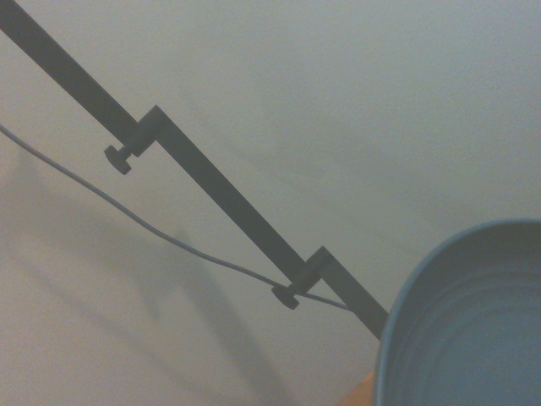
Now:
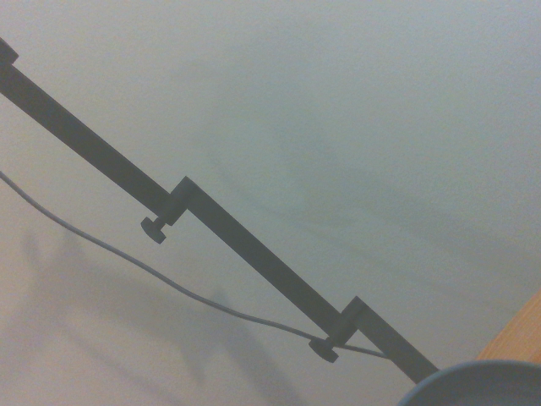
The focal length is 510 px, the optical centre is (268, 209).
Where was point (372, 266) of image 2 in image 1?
[340, 217]
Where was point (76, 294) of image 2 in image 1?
[30, 220]
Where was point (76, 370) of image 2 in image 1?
[26, 298]
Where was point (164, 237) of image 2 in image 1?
[129, 168]
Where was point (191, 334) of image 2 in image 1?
[150, 271]
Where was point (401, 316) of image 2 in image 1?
[362, 269]
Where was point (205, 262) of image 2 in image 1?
[171, 199]
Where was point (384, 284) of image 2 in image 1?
[349, 237]
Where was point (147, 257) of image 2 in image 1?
[109, 188]
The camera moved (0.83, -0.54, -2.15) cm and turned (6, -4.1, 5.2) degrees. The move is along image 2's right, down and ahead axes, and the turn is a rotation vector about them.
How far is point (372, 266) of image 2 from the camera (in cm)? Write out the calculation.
Match in image 1: (340, 217)
Lens distortion: small
With the camera's turn undone = (340, 217) rotated by (-6, 4.1, -5.2) degrees = (381, 263)
Parallax in x = 381 − 372 = 9 px, too small to triangulate
Estimated depth ≈ 70.7 cm
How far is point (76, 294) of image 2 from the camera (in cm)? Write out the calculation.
Match in image 1: (30, 220)
Lens distortion: small
With the camera's turn undone = (30, 220) rotated by (-6, 4.1, -5.2) degrees = (75, 292)
Parallax in y = 292 − 294 = -2 px, too small to triangulate
Estimated depth ≈ 64.2 cm
